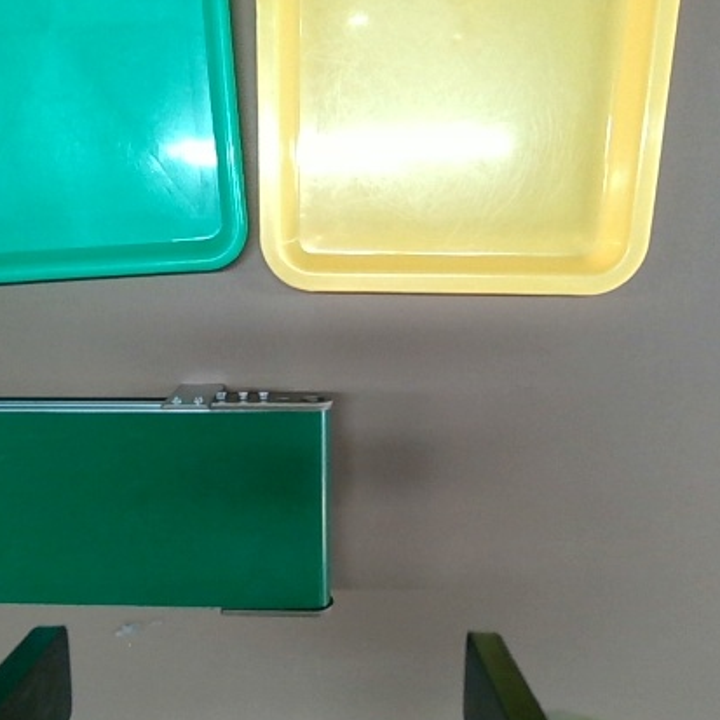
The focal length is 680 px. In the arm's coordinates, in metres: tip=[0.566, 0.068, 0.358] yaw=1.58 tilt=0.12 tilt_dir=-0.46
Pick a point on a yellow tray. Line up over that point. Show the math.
Yellow tray: pixel (462, 131)
Going straight down, the gripper lands at: (325, 376)
Error right in the picture: about 0.097 m
Error up in the picture: about 0.175 m
Picture right, in the arm's axes = (cos(yaw), sin(yaw)) = (cos(1.58), sin(1.58)) = (-0.009, 1.000)
Picture up, in the arm's axes = (-sin(yaw), cos(yaw)) = (-1.000, -0.009)
Move = error right * picture right + error up * picture up = 0.097 * (-0.009, 1.000) + 0.175 * (-1.000, -0.009) = (-0.176, 0.095) m
Target = tip + move = (0.566, 0.068) + (-0.176, 0.095) = (0.390, 0.163) m
Length of the move = sqrt((-0.176)^2 + 0.095^2) = 0.200 m
Lined up before the move (within 0.02 m)? 0.200 >= 0.02, so no
